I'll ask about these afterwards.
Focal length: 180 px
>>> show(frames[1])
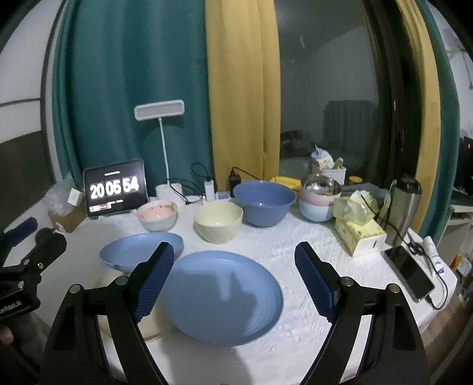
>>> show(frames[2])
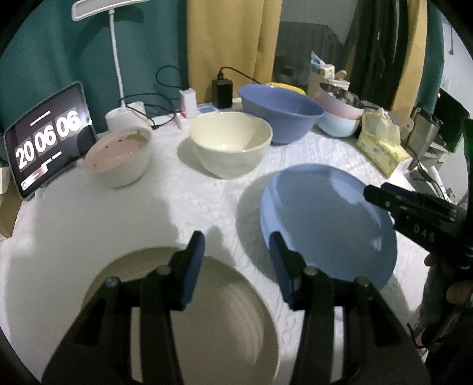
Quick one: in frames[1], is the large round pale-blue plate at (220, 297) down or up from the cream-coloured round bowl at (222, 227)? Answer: down
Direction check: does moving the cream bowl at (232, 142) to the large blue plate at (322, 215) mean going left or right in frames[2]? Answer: right
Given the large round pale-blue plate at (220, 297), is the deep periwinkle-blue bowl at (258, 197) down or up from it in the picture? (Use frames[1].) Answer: up
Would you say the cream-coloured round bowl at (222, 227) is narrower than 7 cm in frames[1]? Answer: no
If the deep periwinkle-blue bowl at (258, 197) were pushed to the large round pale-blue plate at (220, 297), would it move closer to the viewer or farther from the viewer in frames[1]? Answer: closer
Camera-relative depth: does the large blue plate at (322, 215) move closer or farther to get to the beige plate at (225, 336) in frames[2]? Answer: closer
